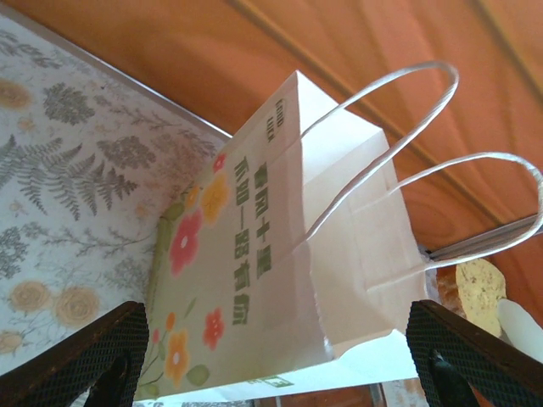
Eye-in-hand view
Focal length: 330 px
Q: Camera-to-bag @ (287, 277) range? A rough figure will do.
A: 181 mm.
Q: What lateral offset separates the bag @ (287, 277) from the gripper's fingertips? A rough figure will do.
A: Right by 6 mm.
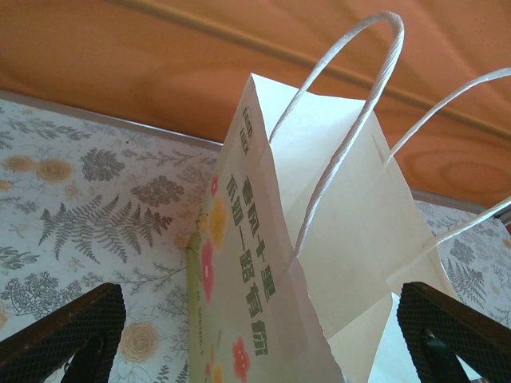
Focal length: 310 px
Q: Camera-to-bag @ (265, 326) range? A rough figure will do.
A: 176 mm.
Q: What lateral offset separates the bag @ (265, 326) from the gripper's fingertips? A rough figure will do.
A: Right by 3 mm.
